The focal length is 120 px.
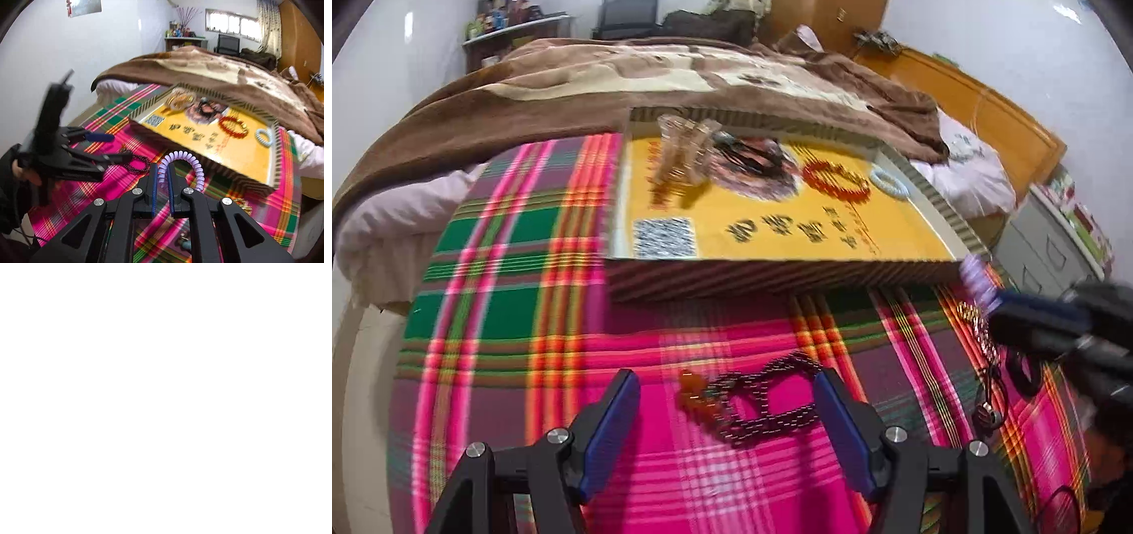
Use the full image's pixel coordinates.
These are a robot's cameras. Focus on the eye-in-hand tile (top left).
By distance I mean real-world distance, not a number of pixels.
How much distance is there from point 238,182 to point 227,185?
21 millimetres

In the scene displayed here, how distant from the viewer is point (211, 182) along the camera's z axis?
0.597 ft

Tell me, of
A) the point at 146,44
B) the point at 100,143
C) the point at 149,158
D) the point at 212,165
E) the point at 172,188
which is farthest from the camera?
the point at 146,44

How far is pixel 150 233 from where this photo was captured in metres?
0.133

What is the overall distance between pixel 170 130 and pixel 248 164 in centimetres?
17.8

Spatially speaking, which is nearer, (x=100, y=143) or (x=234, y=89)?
(x=100, y=143)

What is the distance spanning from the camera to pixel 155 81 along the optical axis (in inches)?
21.18

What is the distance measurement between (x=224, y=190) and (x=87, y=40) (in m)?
1.578

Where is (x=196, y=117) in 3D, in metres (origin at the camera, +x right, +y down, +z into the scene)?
(0.087, -0.045, 0.293)

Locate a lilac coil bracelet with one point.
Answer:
(189, 159)

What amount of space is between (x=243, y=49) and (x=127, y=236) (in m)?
2.468

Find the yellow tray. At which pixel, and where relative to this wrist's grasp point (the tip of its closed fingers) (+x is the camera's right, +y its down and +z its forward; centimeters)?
(252,159), offset (18.3, 1.1, 6.7)

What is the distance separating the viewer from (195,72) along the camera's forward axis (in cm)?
66.1

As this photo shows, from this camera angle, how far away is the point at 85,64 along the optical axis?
3.254 ft

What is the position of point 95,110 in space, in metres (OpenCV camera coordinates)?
(-0.798, -0.310, 1.333)

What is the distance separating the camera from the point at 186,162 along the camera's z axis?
0.214m

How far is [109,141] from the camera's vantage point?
0.768 ft

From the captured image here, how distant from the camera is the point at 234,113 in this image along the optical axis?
0.985 feet

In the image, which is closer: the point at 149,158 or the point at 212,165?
the point at 212,165
